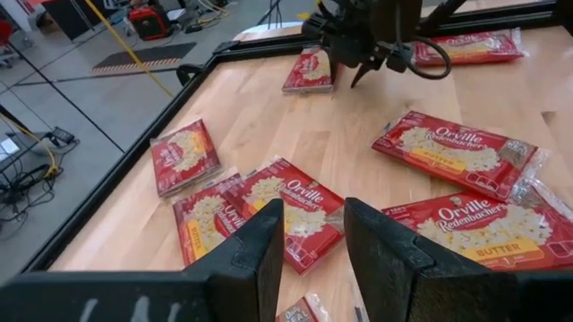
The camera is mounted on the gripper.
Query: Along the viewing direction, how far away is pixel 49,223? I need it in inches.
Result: Looks like 70.9 inches.
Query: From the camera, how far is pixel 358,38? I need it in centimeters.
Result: Pixel 358,38 sits about 41.8 centimeters away.
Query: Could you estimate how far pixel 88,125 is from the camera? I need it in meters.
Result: Its depth is about 2.633 meters.
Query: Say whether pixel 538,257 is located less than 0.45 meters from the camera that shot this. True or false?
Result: True
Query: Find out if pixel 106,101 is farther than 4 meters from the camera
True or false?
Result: False
